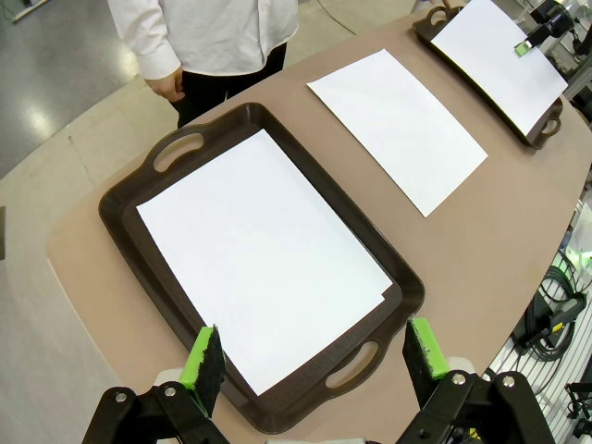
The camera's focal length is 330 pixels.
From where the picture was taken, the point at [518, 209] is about 21 inches away.
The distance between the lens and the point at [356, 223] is 18 inches.
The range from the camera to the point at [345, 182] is 19 inches.
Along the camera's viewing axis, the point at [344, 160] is 20 inches out.
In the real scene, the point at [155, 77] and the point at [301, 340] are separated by 21 inches, point to point.
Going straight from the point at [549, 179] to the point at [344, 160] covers 19 inches.
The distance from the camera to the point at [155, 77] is 21 inches.
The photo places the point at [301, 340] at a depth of 16 inches.
